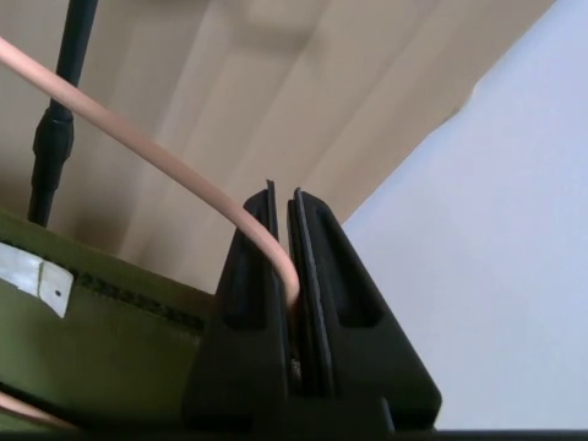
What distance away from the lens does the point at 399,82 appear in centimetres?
85.3

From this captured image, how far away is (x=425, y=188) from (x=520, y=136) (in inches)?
8.86

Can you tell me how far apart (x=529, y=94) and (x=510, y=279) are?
41.0 centimetres

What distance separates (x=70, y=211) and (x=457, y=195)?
35.12 inches

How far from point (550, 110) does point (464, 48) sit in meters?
0.214

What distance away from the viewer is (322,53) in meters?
0.762

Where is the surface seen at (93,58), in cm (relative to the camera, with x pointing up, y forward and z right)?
(26.1, 60.8, -32.2)

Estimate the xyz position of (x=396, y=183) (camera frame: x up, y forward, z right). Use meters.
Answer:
(0.095, 1.056, 0.261)

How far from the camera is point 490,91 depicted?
893 mm

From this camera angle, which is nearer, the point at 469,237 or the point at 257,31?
the point at 257,31

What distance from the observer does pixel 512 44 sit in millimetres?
856

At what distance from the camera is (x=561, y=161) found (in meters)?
0.860

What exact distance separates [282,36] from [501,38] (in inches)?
17.93

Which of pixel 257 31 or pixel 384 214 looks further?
pixel 384 214

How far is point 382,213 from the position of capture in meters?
1.097

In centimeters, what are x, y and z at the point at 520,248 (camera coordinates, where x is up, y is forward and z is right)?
(-6.3, 93.9, 50.5)

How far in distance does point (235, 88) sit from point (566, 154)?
679mm

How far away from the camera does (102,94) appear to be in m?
0.654

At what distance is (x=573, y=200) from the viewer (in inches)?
34.07

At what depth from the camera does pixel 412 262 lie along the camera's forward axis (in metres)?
1.086
